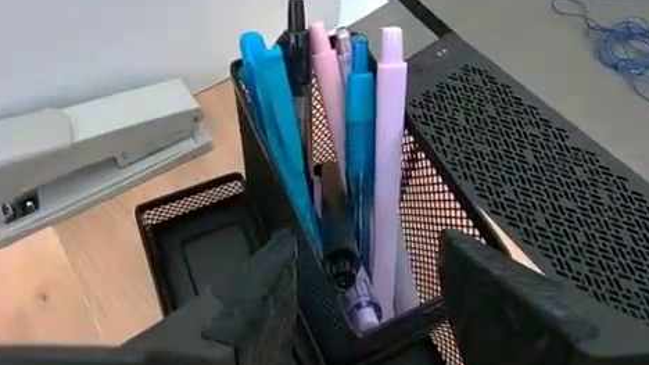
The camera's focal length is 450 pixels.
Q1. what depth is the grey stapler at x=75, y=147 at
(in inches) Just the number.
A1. 8.3

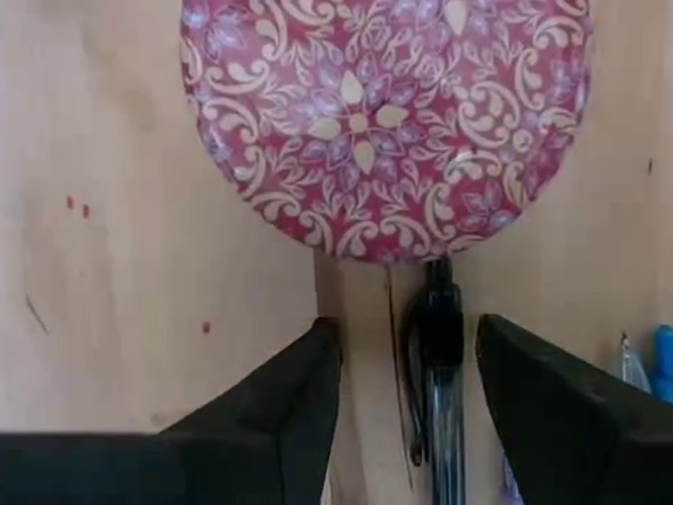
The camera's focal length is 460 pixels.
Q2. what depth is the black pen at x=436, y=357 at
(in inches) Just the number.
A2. 4.0

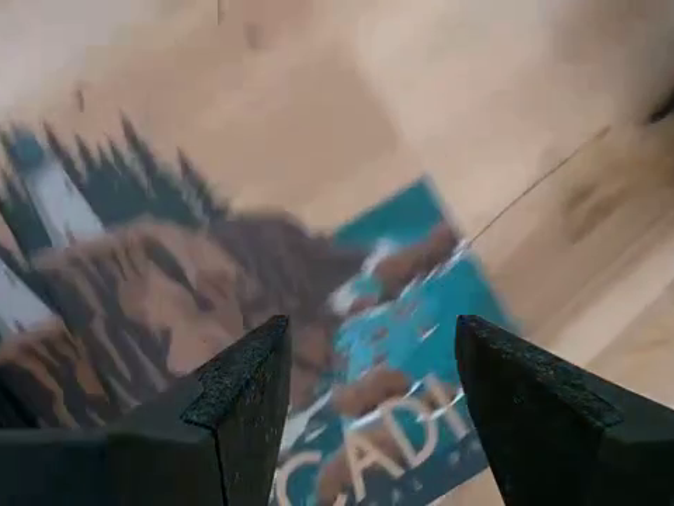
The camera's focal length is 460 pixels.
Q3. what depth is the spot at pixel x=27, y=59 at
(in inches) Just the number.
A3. 7.9

